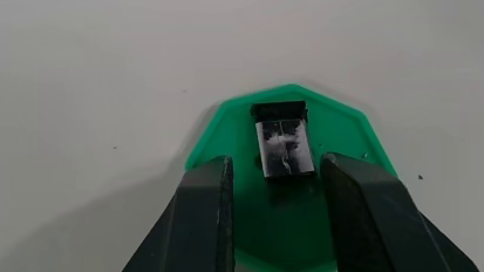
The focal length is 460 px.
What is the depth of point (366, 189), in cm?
7.5
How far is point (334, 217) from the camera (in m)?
0.09
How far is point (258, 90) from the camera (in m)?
0.12
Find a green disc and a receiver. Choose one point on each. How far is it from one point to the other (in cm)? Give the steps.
Green disc: at (288, 240), depth ≈ 9.9 cm
Receiver: at (284, 142), depth ≈ 10.7 cm
Offset across the image ≈ 2.1 cm
Depth offset = 10.7 − 9.9 = 0.8 cm
Total distance = √(offset across the image² + depth offset²) = √(2.1² + 0.8²) = 2.2 cm
